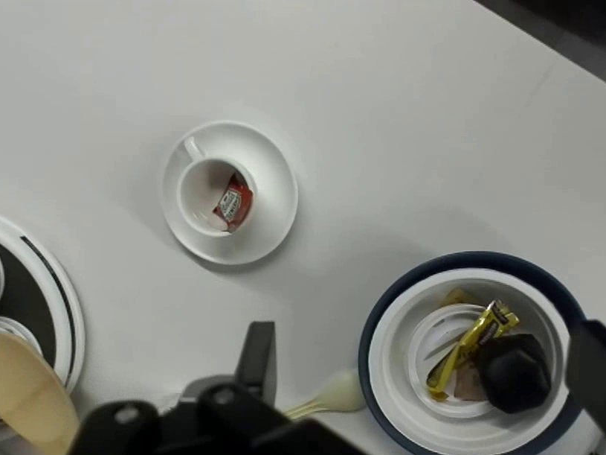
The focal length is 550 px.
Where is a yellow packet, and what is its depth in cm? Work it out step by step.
Location: (494, 322)
Opposite edges: (429, 392), (508, 308)
Apparent size = √((508 − 429)² + (392 − 308)²) = 115 px
Actual size ≈ 9.3 cm
Distance = focal length × actual size ÷ apparent size = 550 × 9.3 ÷ 115 = 44.5 cm
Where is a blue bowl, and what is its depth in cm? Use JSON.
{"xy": [505, 263], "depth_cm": 40.0}
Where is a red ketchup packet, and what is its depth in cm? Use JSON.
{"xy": [233, 205], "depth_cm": 42.9}
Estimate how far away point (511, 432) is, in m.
0.442
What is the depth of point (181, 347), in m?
0.516
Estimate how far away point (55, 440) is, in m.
0.402
